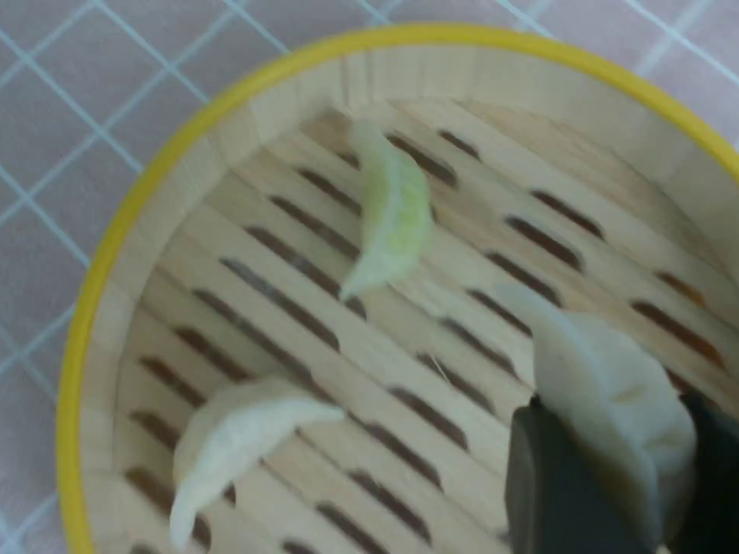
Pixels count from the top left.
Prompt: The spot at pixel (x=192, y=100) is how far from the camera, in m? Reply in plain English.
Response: The distance between the lens and the spot at pixel (x=192, y=100) is 0.288 metres.

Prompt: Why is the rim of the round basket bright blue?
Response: The rim is yellow, not blue.

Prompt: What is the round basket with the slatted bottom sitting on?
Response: The basket is sitting on a tiled surface with pale grid lines.

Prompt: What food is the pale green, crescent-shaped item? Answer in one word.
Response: Dumpling

